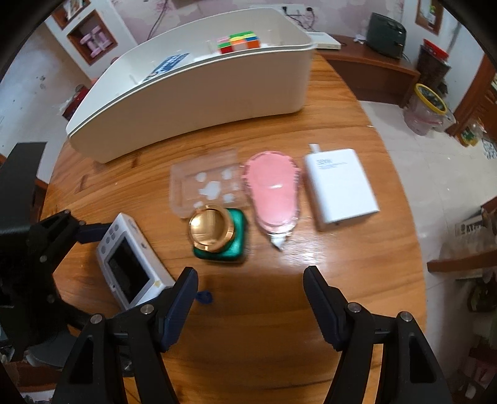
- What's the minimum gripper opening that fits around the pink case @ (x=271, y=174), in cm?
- Approximately 3.7cm.
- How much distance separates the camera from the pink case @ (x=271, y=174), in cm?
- Somewhere near 14.3cm.
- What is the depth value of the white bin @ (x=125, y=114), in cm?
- I'd estimate 13.6cm.
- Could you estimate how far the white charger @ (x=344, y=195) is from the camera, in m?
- The white charger @ (x=344, y=195) sits about 0.119m away.
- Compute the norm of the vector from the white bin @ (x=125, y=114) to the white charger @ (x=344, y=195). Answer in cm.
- Estimated: 20.6cm.
